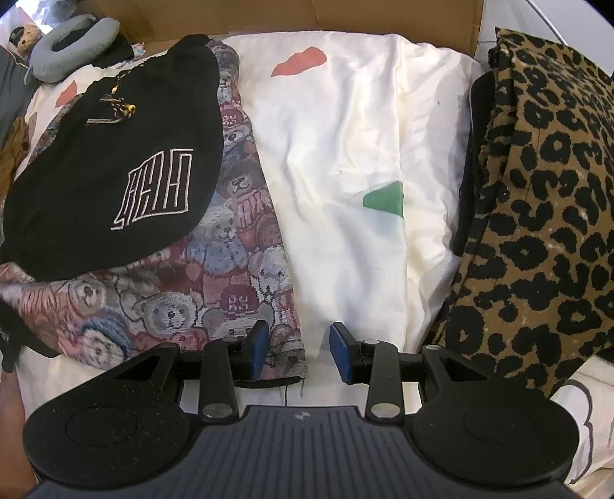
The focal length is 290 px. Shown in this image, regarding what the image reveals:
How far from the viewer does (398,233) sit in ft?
0.58

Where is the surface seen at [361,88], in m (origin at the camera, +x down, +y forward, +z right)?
(-0.177, 0.251, 0.057)

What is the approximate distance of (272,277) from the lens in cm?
18.3

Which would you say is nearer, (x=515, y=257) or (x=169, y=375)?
(x=169, y=375)

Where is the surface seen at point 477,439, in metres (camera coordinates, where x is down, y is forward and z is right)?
(0.040, 0.045, 0.038)

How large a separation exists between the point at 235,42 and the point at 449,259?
0.47 metres

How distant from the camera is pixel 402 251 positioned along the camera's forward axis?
171 millimetres

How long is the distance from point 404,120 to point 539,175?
0.456 feet

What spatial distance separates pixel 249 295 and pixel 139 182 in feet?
0.60

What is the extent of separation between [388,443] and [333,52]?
392 millimetres

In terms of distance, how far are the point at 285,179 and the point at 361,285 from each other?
0.355ft

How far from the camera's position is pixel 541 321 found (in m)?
0.12

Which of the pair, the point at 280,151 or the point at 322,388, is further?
the point at 280,151

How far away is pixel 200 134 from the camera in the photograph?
0.833 feet

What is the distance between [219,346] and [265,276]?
0.09 metres

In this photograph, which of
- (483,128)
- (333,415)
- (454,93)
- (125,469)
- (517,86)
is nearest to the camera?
(125,469)

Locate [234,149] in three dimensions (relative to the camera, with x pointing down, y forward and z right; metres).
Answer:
(-0.100, 0.238, -0.065)

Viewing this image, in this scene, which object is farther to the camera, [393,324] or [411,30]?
[411,30]

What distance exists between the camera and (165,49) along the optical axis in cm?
48.2

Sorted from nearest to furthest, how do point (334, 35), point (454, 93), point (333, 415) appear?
point (333, 415) < point (454, 93) < point (334, 35)

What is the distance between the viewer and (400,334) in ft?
0.51

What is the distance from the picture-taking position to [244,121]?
0.25 meters

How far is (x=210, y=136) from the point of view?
250 mm
